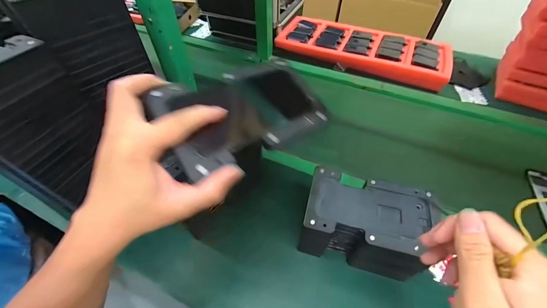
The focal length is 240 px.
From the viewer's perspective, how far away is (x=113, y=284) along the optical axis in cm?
94.7

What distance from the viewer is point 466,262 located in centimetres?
17.7

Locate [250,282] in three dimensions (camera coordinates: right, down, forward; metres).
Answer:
(-0.044, 0.247, 0.453)

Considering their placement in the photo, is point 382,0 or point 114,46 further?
point 382,0

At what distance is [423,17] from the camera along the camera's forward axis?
148.7 cm

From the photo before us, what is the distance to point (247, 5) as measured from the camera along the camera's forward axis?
915mm

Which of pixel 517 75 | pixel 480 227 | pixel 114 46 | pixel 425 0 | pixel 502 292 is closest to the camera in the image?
pixel 502 292

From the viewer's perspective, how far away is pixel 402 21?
155.2 cm

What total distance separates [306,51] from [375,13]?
1.13 m

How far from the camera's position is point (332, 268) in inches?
16.42

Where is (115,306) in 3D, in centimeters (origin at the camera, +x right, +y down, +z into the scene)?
(-63.9, 61.5, 95.2)

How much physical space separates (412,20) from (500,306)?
72.03 inches

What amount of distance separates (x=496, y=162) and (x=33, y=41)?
1013 mm

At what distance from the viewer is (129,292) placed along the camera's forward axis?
98.4cm

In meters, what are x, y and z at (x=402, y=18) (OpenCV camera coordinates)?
(0.844, -0.888, 1.548)

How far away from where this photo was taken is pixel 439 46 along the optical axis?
80.3cm

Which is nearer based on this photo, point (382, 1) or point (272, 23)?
point (272, 23)

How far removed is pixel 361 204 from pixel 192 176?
0.870 ft

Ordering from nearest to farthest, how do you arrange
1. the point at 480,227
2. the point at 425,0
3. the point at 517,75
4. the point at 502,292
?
the point at 502,292 → the point at 480,227 → the point at 517,75 → the point at 425,0

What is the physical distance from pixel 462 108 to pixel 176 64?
30.82 inches

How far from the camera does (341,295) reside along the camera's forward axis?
0.38 meters

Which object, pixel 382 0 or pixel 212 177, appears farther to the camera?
pixel 382 0

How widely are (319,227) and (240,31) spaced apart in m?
0.92
